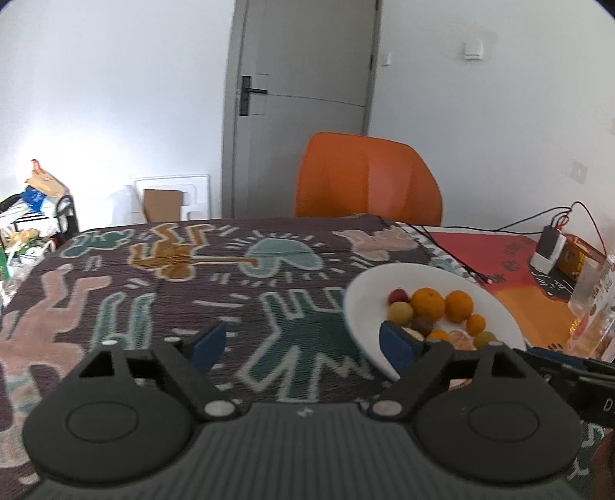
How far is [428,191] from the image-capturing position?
2.660 ft

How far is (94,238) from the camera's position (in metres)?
0.40

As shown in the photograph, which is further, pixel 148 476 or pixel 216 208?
pixel 216 208

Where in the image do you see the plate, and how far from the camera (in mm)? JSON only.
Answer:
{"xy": [369, 285], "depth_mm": 312}

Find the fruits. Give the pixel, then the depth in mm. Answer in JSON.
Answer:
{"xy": [429, 304], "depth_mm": 287}

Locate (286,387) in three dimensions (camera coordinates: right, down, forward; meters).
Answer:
(-0.014, 0.108, 0.222)

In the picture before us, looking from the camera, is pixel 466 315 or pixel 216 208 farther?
pixel 216 208

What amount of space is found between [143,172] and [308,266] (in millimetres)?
1505

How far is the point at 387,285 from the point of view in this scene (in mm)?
325

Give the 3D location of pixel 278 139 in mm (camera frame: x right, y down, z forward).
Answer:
(-148, -692, 1575)

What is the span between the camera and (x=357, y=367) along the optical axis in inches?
9.53

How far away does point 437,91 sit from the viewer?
103.9 cm

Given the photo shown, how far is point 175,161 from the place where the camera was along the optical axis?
1471 millimetres

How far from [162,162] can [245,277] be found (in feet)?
4.74

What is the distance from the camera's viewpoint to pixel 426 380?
2.76 inches

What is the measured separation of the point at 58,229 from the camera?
1219mm

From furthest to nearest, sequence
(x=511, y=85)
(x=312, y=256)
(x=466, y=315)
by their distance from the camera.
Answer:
(x=511, y=85) > (x=312, y=256) > (x=466, y=315)

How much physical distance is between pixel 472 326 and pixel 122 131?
1.78 m

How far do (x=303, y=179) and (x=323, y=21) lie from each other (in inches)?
52.06

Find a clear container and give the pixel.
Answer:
(594,308)
